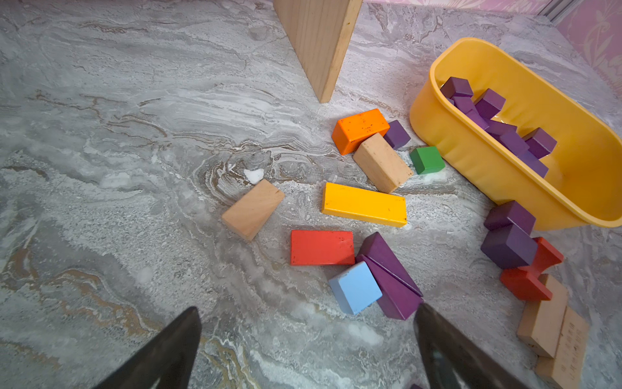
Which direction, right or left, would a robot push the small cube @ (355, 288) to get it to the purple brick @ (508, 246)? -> right
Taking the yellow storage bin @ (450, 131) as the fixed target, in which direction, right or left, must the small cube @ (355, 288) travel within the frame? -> right
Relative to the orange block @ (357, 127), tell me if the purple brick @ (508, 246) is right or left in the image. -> right
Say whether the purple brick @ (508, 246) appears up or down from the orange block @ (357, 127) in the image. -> down
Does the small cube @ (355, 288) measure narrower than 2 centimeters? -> No.
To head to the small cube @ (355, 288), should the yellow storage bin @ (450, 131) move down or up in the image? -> down
